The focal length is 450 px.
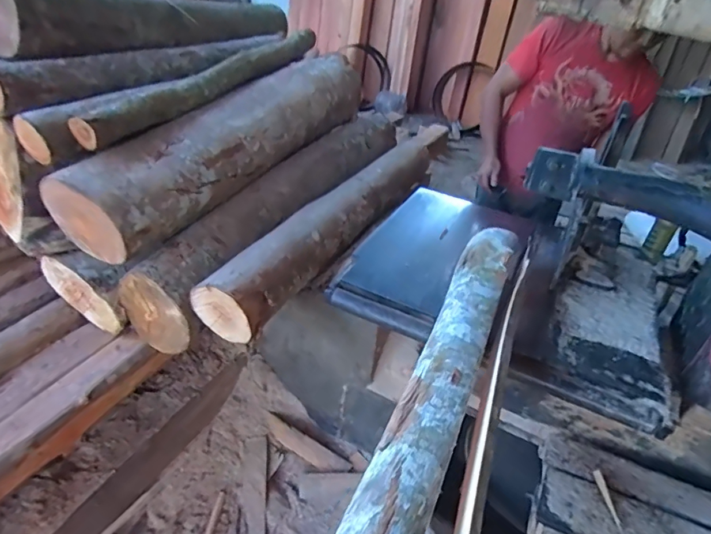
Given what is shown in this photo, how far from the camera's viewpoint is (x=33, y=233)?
113.9 centimetres

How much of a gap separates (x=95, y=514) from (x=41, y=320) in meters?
0.520

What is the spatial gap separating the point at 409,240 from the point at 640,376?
66.4 cm

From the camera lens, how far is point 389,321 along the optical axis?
1.081m

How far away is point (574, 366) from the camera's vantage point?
0.978 meters

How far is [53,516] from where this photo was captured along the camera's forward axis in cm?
106.1

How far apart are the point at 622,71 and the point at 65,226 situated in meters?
1.671

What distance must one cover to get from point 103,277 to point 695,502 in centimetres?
151.2

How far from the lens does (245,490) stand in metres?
1.438

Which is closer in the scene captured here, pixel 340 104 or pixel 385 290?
pixel 385 290

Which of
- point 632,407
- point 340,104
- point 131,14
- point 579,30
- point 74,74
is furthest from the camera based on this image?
point 340,104

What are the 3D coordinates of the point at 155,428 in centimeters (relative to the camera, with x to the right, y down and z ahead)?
(-56.5, 45.8, 128.0)

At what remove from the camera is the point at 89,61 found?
3.762 feet

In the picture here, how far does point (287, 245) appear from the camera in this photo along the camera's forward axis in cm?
113.9

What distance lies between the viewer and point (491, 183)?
5.405 ft

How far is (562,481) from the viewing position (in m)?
1.031

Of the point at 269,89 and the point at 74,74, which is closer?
the point at 74,74

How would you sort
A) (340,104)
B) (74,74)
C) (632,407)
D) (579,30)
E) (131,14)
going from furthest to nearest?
(340,104) → (579,30) → (131,14) → (74,74) → (632,407)

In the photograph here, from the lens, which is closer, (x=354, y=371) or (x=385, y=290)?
(x=385, y=290)

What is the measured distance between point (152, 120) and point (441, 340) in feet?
2.928

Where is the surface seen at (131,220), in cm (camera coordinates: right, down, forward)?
(-49.0, -10.1, 98.7)

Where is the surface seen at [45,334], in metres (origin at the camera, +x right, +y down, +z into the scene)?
(-0.819, 0.177, 1.193)

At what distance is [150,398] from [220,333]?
42.9 cm
